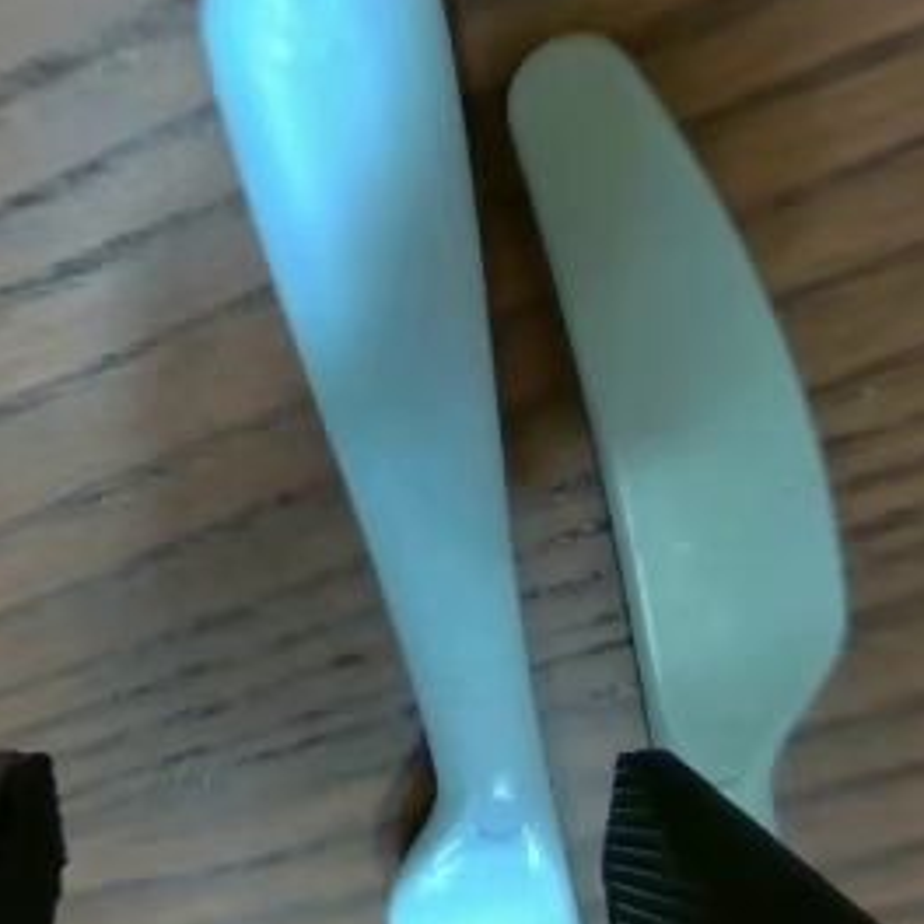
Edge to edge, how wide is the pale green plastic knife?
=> 21 millimeters
